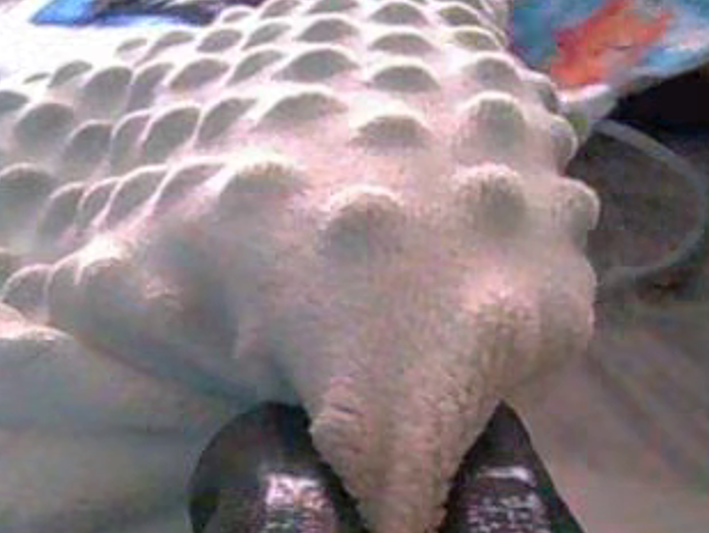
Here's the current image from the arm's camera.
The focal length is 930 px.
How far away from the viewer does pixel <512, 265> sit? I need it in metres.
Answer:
0.089 m
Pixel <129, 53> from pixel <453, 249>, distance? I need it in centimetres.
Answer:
10.5 cm
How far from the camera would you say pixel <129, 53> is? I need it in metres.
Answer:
0.173 m
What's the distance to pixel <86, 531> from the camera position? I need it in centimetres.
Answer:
9.9 cm
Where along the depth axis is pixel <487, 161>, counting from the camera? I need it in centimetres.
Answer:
10.7 cm
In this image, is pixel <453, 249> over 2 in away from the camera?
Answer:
yes
